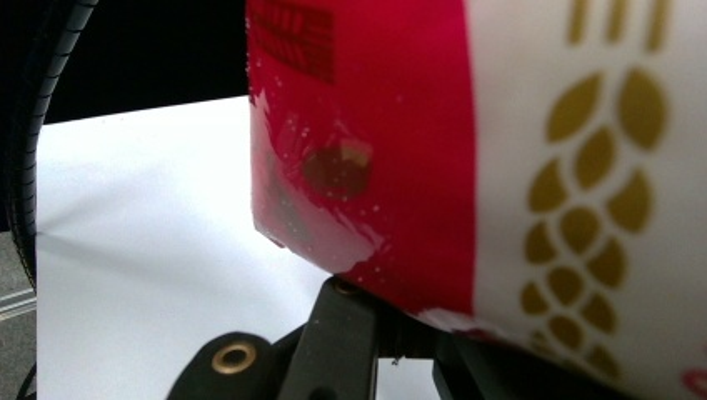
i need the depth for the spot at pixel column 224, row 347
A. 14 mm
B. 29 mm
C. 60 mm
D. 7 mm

C. 60 mm

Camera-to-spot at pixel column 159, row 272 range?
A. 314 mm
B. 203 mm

B. 203 mm

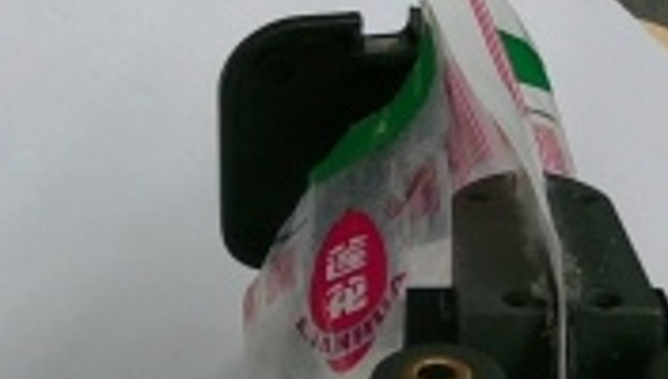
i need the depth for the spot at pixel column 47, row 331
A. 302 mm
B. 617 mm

A. 302 mm

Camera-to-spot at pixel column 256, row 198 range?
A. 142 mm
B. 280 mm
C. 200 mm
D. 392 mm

C. 200 mm

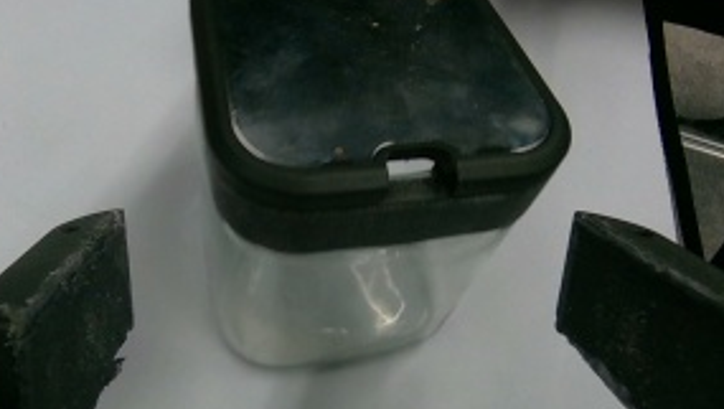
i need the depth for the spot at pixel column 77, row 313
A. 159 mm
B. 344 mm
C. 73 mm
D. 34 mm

C. 73 mm

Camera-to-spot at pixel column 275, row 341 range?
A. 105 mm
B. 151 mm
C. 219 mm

B. 151 mm

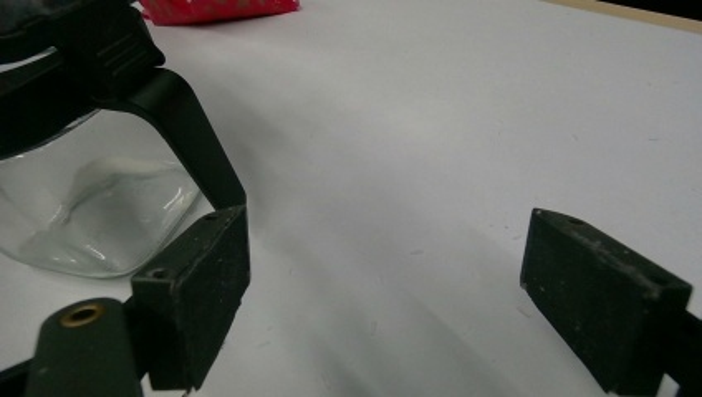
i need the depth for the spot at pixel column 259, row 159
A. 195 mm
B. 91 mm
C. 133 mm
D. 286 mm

A. 195 mm

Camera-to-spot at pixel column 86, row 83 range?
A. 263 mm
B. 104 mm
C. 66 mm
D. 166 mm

B. 104 mm

